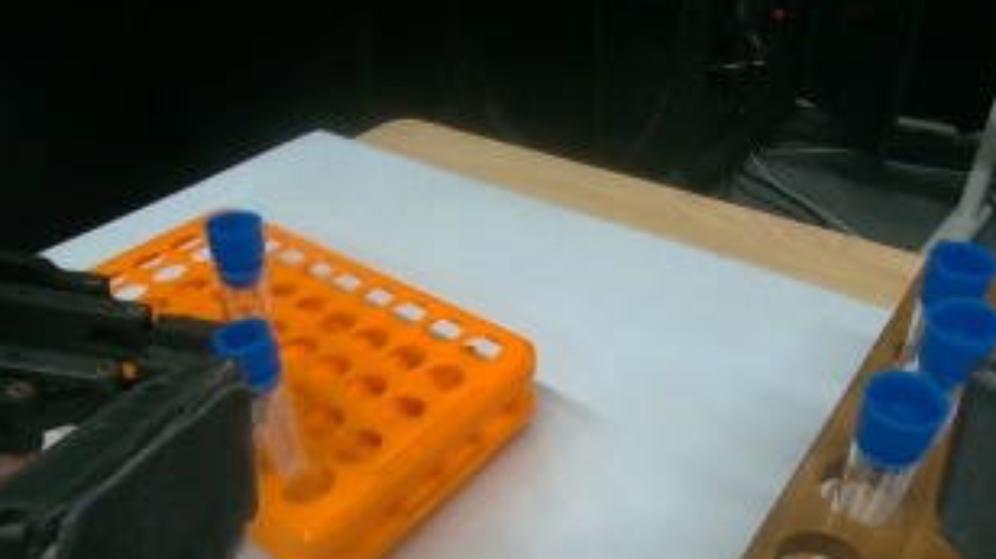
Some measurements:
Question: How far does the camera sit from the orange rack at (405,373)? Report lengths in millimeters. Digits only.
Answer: 286

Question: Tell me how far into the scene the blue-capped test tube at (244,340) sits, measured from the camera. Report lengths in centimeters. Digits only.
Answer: 19.9

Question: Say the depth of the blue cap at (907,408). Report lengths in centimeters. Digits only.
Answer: 14.7

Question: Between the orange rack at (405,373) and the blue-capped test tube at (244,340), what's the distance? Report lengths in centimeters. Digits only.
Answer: 9.3

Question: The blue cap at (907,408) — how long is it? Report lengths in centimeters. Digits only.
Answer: 2.1

